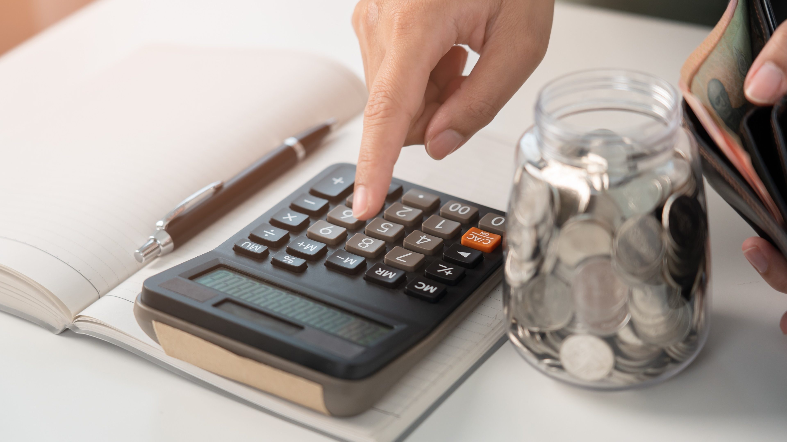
Depth-wise, how much farther is the black pen at (x=226, y=194) than the calculator at (x=330, y=292)? In meters, please.

0.095

what depth is the silver pen clip at
In meters, please.

0.489

At what distance from the camera does the calculator keypad at (x=378, y=238) appear? In meters, please.

0.453

